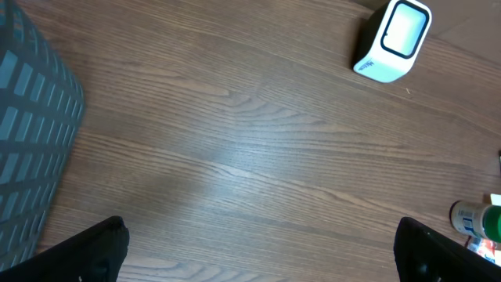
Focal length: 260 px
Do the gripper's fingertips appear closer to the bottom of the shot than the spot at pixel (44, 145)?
yes
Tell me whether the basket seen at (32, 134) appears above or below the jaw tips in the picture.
above
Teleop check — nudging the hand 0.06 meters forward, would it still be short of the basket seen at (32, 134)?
yes
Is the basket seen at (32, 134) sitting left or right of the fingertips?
left
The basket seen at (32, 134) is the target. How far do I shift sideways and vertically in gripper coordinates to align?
left: 0.202 meters, then down: 0.024 meters
